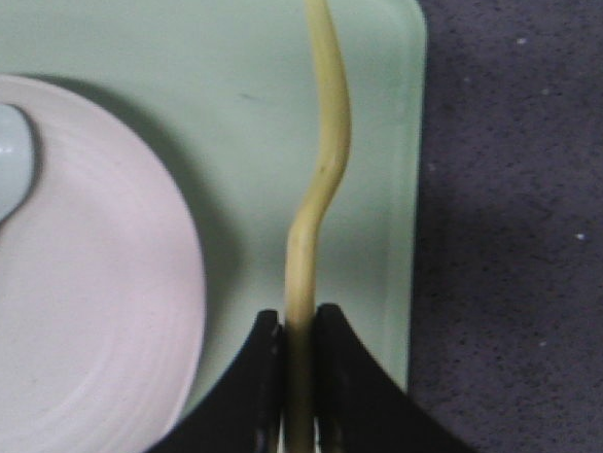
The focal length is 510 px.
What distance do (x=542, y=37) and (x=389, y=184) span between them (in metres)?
0.109

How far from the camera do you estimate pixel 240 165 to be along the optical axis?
0.239 m

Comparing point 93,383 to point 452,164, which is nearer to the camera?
point 93,383

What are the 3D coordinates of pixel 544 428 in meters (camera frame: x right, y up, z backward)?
(0.111, -0.092, -0.239)

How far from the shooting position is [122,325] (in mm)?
227

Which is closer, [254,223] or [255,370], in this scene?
[255,370]

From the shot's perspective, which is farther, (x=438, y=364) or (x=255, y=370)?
(x=438, y=364)

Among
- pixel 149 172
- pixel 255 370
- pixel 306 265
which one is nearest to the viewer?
pixel 255 370

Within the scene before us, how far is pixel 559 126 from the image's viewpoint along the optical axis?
9.83 inches

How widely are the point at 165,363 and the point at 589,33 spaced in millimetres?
257

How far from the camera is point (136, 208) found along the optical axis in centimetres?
22.8

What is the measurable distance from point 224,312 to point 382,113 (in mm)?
120

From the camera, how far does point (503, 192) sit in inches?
9.69

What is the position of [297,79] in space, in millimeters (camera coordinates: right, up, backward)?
(-2, 71, -243)

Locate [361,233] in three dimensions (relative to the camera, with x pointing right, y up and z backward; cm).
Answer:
(2.8, -0.3, -23.9)

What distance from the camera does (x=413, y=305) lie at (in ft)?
0.789

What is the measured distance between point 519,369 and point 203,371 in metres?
0.145

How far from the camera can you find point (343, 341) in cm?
9.6

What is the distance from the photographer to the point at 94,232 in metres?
0.230

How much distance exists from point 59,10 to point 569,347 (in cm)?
28.8

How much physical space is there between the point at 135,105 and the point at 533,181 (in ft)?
0.637

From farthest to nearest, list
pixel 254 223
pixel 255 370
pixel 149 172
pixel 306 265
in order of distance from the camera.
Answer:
pixel 254 223, pixel 149 172, pixel 306 265, pixel 255 370

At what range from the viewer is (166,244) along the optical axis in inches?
8.80
